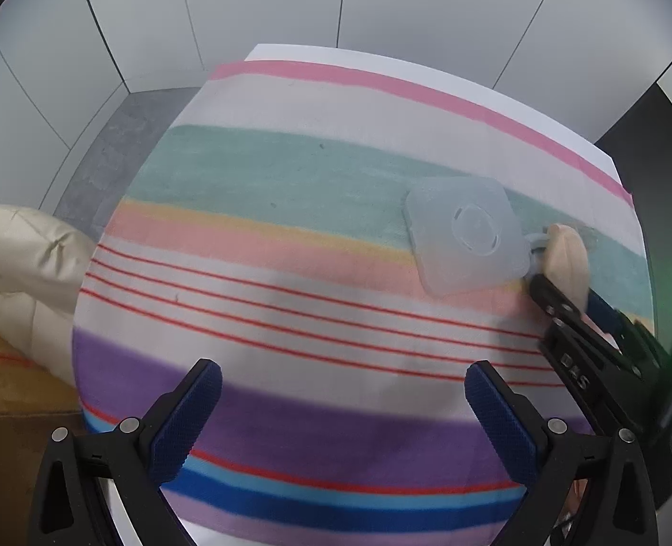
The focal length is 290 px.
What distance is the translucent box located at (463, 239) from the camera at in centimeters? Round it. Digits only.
17
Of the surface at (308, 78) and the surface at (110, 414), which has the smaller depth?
surface at (110, 414)
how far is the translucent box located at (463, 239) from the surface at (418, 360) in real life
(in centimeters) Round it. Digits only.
8
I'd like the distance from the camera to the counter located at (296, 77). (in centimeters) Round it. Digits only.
25
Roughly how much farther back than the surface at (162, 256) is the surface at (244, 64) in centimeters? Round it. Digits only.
7
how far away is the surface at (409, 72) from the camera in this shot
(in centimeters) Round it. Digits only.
26
